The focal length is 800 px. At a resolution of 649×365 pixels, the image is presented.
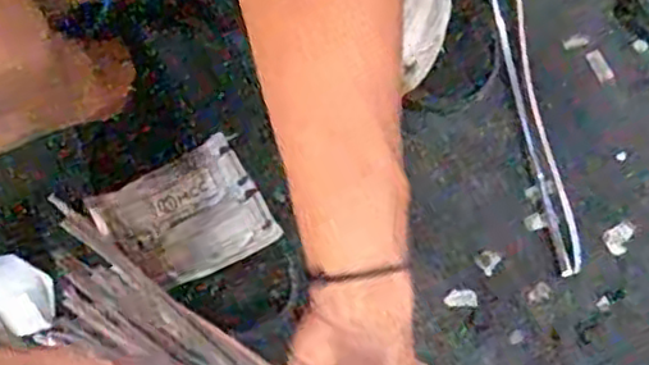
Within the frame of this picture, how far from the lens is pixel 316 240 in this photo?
39.6cm

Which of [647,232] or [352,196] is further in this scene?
[647,232]

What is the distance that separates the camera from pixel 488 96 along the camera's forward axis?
599 mm

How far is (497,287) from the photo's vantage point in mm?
566

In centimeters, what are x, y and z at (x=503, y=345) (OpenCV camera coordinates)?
(12.3, 11.2, 55.7)

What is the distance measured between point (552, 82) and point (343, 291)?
0.954 feet

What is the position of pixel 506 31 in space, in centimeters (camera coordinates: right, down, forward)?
(13.6, -11.3, 60.1)

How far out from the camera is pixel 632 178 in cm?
58.4

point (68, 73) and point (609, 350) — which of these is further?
point (609, 350)

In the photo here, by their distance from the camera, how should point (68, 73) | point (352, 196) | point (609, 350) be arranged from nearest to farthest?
point (352, 196), point (68, 73), point (609, 350)

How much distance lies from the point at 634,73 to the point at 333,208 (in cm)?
32.8

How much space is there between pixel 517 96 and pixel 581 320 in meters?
0.166

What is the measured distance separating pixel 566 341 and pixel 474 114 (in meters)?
0.174

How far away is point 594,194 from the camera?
578 millimetres

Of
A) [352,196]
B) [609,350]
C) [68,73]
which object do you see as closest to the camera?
[352,196]

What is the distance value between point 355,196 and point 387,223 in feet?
0.065

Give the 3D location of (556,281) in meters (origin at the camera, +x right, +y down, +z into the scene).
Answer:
(0.161, 0.069, 0.564)

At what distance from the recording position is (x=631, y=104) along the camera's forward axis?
59.9 cm

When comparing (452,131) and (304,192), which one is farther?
(452,131)

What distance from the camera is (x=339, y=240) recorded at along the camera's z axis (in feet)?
1.274

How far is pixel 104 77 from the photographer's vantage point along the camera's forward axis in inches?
18.02

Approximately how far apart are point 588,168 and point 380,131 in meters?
0.265

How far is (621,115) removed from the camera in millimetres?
597
